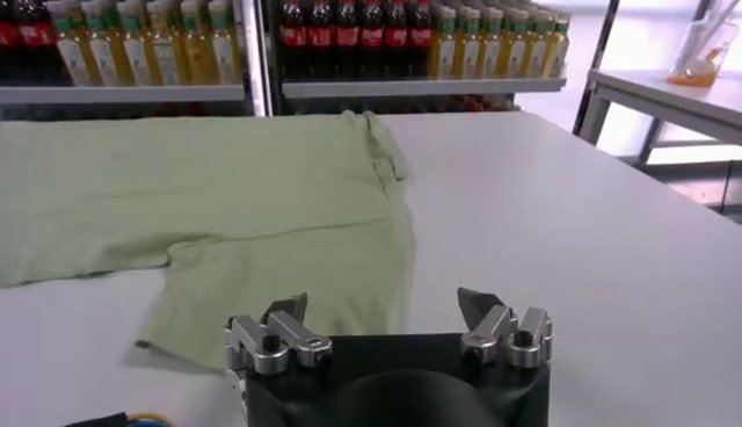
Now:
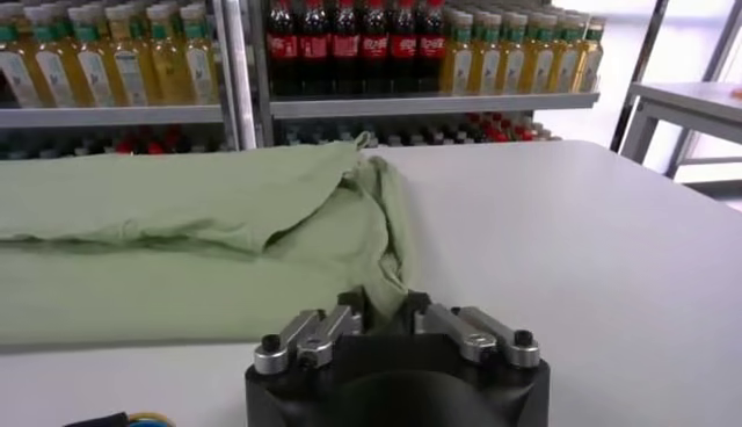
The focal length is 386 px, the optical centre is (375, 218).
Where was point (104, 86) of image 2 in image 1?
[144, 69]
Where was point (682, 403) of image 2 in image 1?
[523, 230]
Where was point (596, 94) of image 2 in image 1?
[563, 79]
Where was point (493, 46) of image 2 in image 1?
[473, 37]
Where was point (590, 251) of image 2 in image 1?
[503, 172]
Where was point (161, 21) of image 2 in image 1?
[192, 14]
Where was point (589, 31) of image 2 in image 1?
[557, 25]
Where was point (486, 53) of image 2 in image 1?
[467, 43]
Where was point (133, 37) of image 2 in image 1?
[169, 27]
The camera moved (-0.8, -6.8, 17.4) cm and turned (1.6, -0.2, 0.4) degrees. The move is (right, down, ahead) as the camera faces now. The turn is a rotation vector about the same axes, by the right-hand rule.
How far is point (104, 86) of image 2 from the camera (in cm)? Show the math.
In image 1: (144, 69)
Lens distortion: small
With the camera's turn undone = (144, 69) rotated by (-1.6, 0.2, -0.4) degrees = (147, 83)
Parallax in x = 147 − 104 = 43 px
Pixels from centre = 147 − 375 = -228 px
Depth = (focal length × move right − pixels from centre × move ahead) / parallax = (386 × (-0.8) − (-228) × 17.4) / 43 = (-308.8 − (-3967.2)) / 43 = 3658.4 / 43 = 85.1 cm
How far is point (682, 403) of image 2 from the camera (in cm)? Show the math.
In image 1: (523, 230)
Lens distortion: small
With the camera's turn undone = (523, 230) rotated by (-1.6, 0.2, -0.4) degrees = (525, 240)
Parallax in y = 240 − 403 = -163 px
Pixels from centre = 240 − 218 = 22 px
Depth = (focal length × move down − pixels from centre × move ahead) / parallax = (386 × (-6.8) − 22 × 17.4) / (-163) = (-2624.8 − 382.8) / (-163) = -3007.6 / (-163) = 18.5 cm
